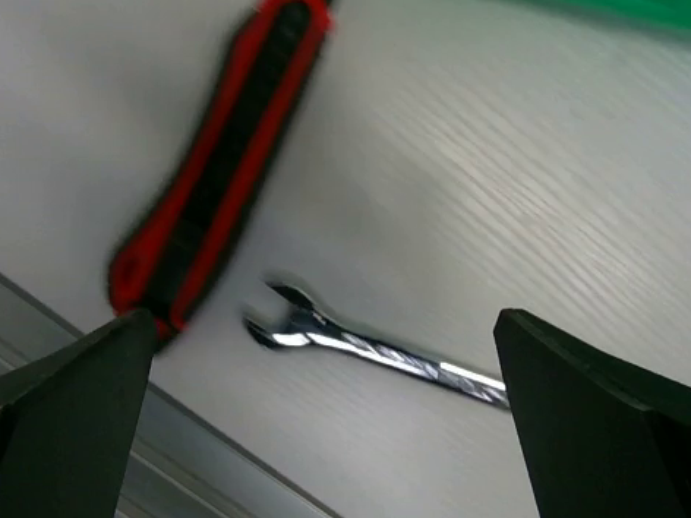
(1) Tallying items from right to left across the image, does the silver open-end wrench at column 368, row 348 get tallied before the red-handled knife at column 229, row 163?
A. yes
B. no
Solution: A
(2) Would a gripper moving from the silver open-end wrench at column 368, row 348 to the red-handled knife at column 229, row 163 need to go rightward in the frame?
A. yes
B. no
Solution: B
